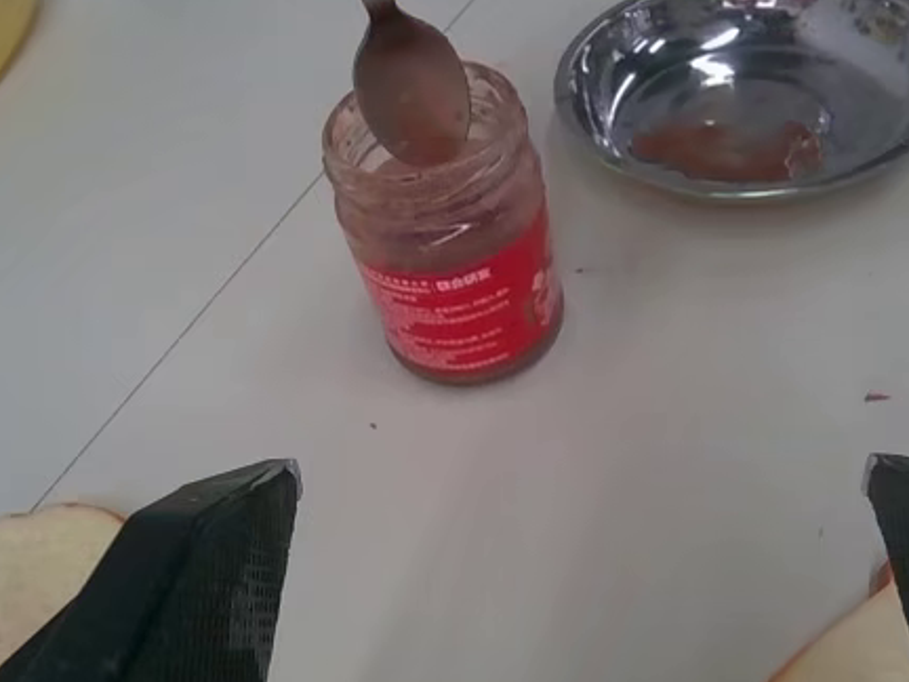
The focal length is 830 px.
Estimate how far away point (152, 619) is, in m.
0.065
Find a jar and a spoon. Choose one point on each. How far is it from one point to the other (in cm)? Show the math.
Jar: at (447, 238), depth ≈ 20.8 cm
Spoon: at (411, 81), depth ≈ 19.4 cm
Offset in the image plane ≈ 3.5 cm
Depth offset = 20.8 - 19.4 = 1.4 cm
Total distance = √(offset in the image plane² + depth offset²) = √(3.5² + 1.4²) = 3.8 cm
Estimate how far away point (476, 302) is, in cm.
22.6
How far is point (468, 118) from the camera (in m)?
0.207
